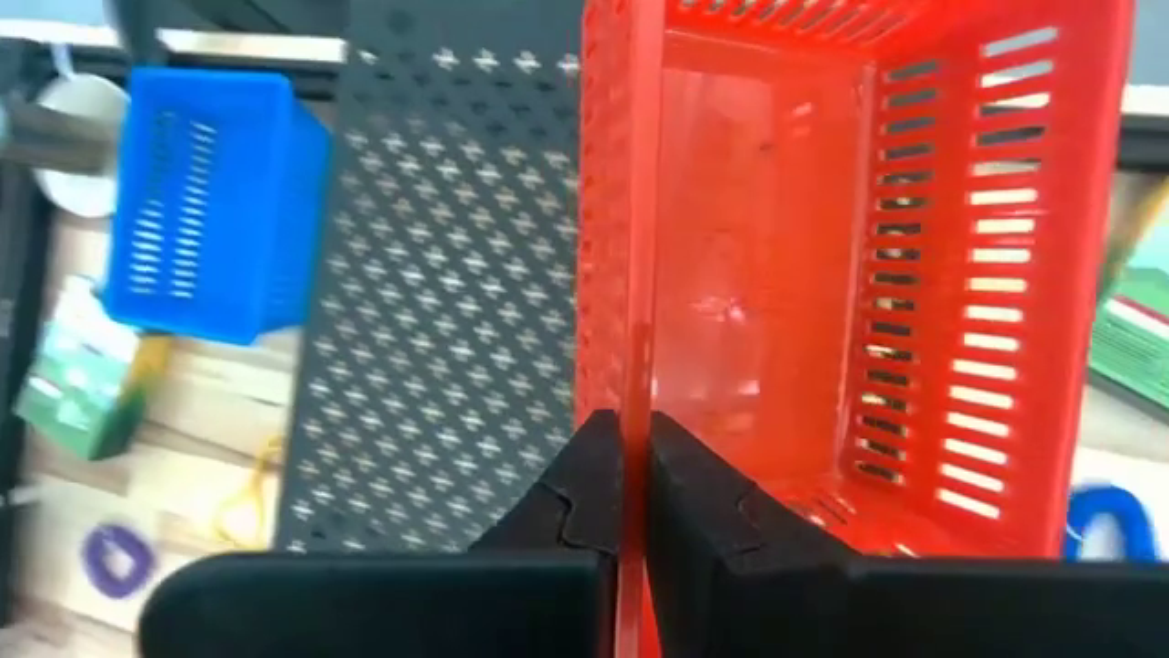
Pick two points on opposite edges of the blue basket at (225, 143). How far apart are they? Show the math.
Real size ≈ 15.2 cm
Opposite edges: (202, 337), (235, 72)
Size in the image = √((235 - 202)² + (337 - 72)²) = 267 px
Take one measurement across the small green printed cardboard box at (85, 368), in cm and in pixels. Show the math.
Real size ≈ 8.2 cm
Opposite edges: (39, 347), (147, 397)
Size in the image = √((147 - 39)² + (397 - 347)²) = 119 px
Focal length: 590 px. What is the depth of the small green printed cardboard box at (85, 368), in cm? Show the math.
Depth = focal length × real size / size in the image = 590 × 8.2 / 119 = 40.7 cm
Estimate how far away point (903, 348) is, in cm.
17.3
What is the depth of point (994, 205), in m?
0.148
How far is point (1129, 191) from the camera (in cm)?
27.8
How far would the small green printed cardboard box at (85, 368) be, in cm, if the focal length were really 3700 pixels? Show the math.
Depth = focal length × real size / size in the image = 3700 × 8.2 / 119 = 255.0 cm
